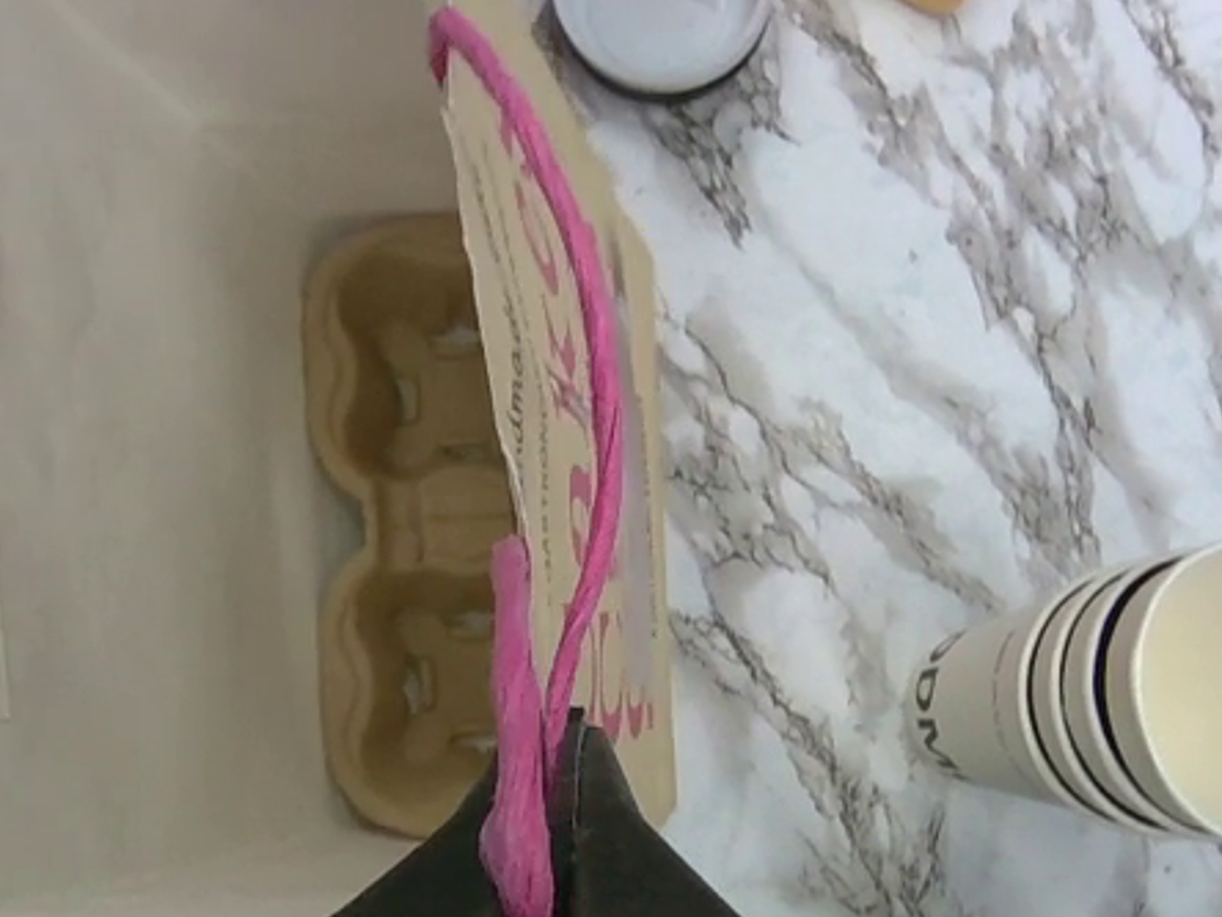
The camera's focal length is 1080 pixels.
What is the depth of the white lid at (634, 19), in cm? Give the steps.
Actual size ≈ 8.6 cm
Endpoints: (560, 19), (766, 19)
Size in the image = 766 - 560 = 206 px
Distance = focal length × actual size / size in the image = 1080 × 8.6 / 206 = 45.1 cm
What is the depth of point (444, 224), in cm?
34.1
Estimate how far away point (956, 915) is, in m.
0.455
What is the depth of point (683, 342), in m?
0.460
